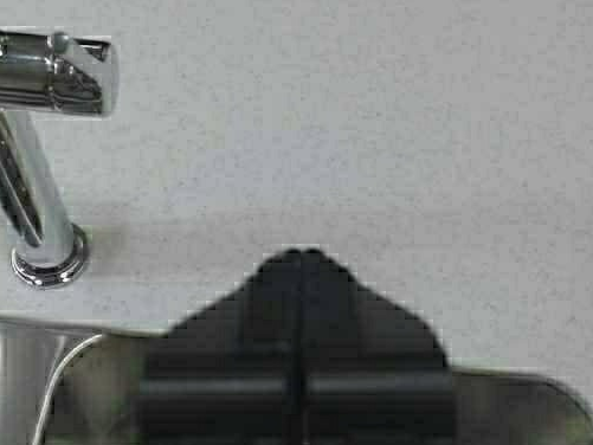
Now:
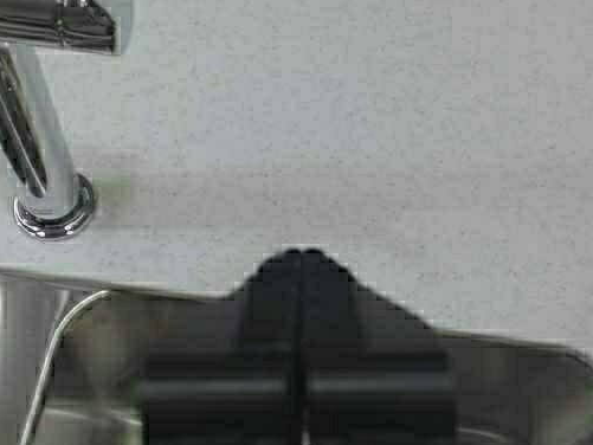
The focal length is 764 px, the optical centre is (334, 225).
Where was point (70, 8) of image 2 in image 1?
[60, 75]
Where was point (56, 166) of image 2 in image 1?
[49, 215]
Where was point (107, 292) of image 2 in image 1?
[101, 336]
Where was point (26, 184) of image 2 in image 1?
[22, 235]
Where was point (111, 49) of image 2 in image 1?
[99, 112]
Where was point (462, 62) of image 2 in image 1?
[437, 105]
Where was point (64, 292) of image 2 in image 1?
[62, 338]
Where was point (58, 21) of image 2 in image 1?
[49, 88]
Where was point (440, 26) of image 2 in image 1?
[416, 72]
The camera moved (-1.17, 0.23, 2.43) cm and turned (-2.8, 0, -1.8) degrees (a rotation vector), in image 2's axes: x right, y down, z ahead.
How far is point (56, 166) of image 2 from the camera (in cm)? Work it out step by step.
Match in image 1: (49, 215)
Lens distortion: small
Corrected for the turn = (49, 215) rotated by (2.8, 0, 1.8) degrees = (49, 169)
Shift in x = 49 − 56 = -7 px, too small to triangulate
Depth ≈ 44.2 cm
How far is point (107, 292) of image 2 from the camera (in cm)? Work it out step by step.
Match in image 1: (101, 336)
Lens distortion: small
Corrected for the turn = (101, 336) rotated by (2.8, 0, 1.8) degrees = (100, 291)
Shift in x = 100 − 107 = -7 px, too small to triangulate
Depth ≈ 47.3 cm
